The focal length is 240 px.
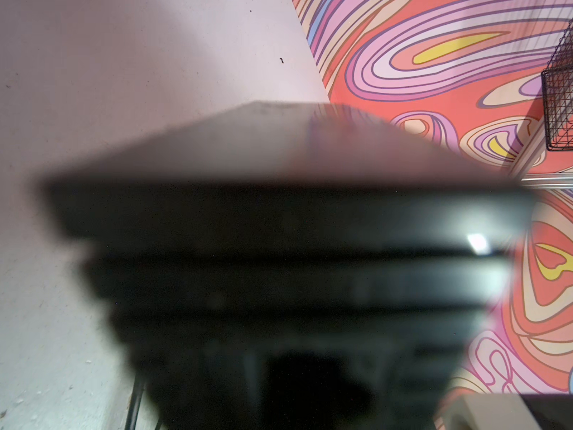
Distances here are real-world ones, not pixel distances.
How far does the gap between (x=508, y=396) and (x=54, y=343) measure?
0.712 feet

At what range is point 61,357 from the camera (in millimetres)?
144

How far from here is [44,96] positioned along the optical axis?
134mm

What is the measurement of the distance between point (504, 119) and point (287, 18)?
1.814ft

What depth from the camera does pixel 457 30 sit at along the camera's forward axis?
40.2 centimetres

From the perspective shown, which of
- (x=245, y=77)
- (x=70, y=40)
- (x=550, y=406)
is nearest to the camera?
(x=550, y=406)

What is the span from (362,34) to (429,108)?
24.6 centimetres

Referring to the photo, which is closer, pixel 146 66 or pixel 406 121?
pixel 146 66

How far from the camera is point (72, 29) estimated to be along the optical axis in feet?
0.469

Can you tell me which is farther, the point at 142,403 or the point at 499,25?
the point at 499,25

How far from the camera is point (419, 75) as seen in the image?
19.26 inches

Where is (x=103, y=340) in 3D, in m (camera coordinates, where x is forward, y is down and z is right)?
(0.161, 0.075, -0.117)

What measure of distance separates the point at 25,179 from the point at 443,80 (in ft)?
2.092

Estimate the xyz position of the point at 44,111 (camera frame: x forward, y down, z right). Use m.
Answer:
(0.134, -0.051, -0.128)

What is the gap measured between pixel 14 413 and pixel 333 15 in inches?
21.96

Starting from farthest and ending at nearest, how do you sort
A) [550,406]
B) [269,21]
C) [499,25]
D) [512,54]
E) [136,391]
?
[512,54]
[499,25]
[269,21]
[136,391]
[550,406]

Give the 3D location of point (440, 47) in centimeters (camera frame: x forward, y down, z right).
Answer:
(43.1, -29.4, 28.9)

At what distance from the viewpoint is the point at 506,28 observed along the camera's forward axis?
384 mm

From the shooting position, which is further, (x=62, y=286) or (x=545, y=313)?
(x=545, y=313)

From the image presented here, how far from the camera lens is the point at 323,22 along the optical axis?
16.95 inches

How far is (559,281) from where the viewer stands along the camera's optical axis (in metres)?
0.591

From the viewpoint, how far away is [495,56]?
0.425 meters

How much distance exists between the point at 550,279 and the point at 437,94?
1.810 ft
